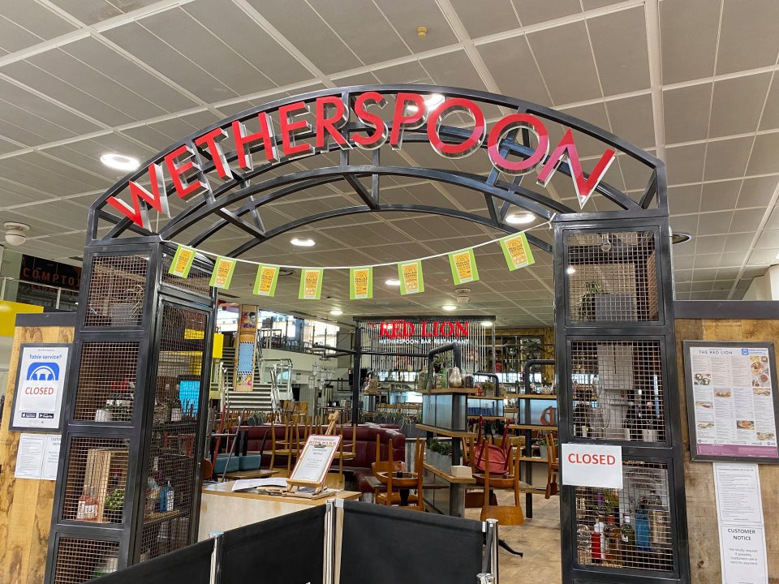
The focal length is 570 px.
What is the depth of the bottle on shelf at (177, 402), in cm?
396.5
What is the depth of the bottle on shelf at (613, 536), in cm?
270.3
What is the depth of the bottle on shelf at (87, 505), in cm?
347.5
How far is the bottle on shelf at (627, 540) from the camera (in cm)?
268.6
